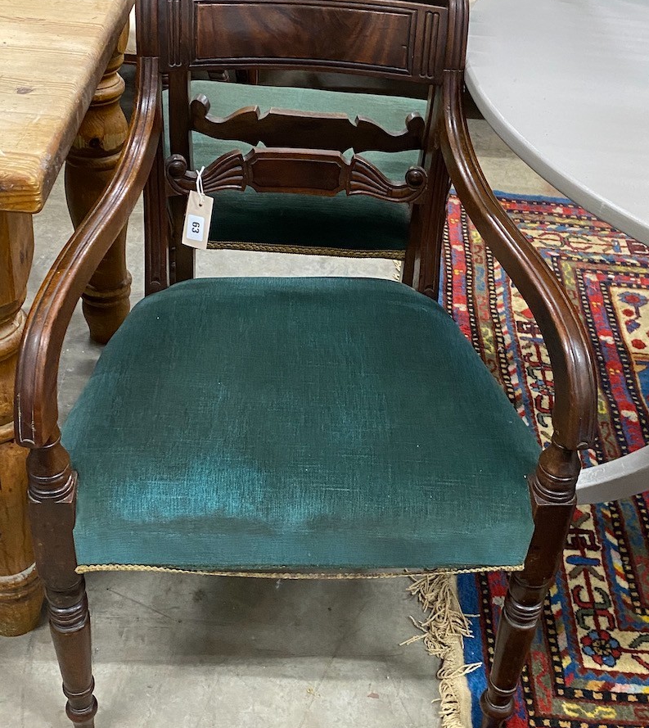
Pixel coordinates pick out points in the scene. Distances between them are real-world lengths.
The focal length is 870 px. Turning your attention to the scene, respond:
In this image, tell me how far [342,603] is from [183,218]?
67 centimetres

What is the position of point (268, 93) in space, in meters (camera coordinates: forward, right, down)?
(1.67, -0.11, -0.52)

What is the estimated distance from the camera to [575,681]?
1336 mm

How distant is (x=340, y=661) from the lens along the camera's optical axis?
4.40 ft

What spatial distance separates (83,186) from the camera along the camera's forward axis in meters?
1.66

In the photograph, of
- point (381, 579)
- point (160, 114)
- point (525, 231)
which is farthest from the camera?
point (525, 231)

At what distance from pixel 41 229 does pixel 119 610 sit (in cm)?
123

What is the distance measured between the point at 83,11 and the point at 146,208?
28cm

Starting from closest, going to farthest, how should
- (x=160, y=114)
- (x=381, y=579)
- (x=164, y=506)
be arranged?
(x=164, y=506) → (x=160, y=114) → (x=381, y=579)

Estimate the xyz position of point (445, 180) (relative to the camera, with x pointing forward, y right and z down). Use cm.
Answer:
(128, 18, -27)

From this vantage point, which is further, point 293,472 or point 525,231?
point 525,231

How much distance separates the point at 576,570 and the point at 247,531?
0.77 metres

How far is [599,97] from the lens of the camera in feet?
4.00

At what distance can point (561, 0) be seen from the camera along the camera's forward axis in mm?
1547

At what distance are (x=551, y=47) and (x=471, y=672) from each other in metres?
0.97

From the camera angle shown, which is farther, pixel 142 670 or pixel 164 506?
pixel 142 670

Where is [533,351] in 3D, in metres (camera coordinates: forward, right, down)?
(1.99, 0.48, -0.03)

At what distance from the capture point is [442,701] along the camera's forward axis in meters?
1.29

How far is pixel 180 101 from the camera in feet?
3.95

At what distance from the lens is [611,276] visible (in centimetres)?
226

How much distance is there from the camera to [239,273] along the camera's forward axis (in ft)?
7.14

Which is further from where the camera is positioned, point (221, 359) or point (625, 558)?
point (625, 558)

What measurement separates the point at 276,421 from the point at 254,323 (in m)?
0.21
